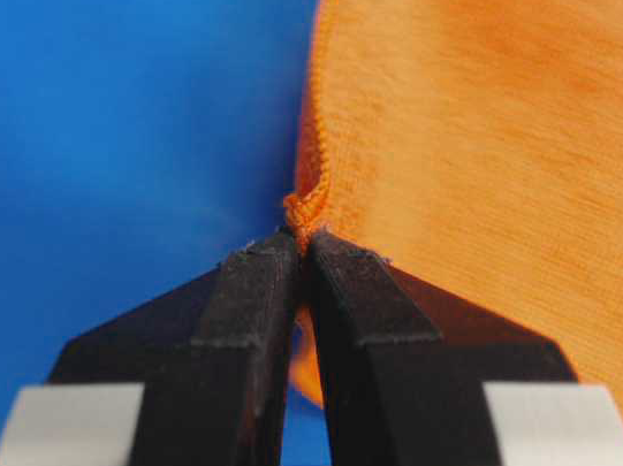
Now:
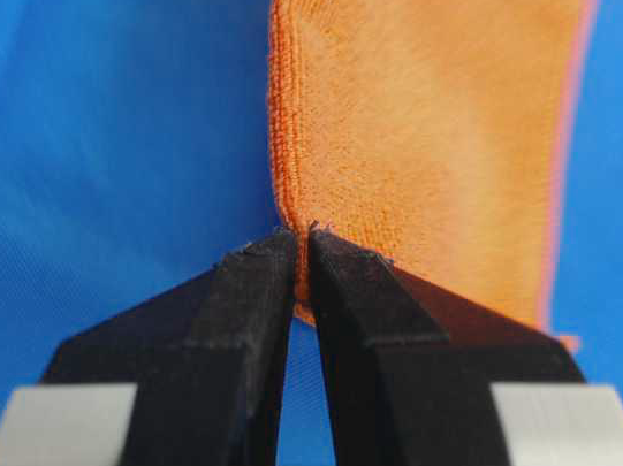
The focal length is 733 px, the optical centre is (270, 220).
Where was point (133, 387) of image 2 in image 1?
on the gripper
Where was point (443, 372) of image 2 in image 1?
on the gripper
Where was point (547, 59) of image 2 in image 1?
out of view
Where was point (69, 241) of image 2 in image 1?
hidden
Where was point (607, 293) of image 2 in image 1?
out of view
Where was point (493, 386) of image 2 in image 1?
on the gripper
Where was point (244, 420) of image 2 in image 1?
on the gripper
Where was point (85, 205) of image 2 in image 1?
hidden
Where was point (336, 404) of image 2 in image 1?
on the gripper
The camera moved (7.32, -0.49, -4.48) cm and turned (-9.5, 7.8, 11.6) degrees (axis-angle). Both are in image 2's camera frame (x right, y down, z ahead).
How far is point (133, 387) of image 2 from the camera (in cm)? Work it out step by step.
Same point in image 1: it moves with the camera, so can't triangulate
Estimated depth: about 8.4 cm
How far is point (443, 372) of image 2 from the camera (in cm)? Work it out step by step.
Same point in image 1: it moves with the camera, so can't triangulate
Estimated depth: about 8.9 cm
